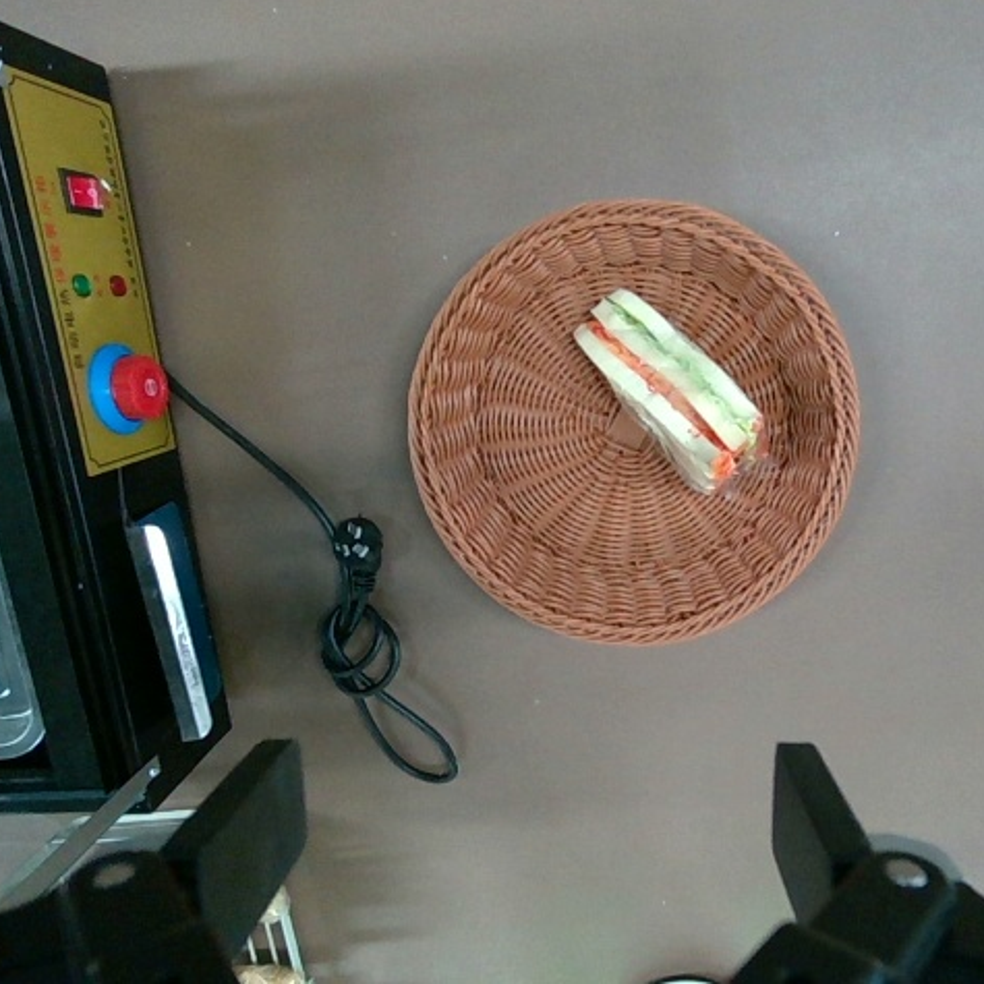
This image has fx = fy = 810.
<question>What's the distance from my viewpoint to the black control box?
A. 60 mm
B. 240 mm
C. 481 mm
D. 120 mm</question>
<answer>C</answer>
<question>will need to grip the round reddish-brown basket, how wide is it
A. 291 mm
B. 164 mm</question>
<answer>A</answer>
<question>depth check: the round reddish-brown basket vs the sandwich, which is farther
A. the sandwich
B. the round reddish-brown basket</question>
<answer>B</answer>
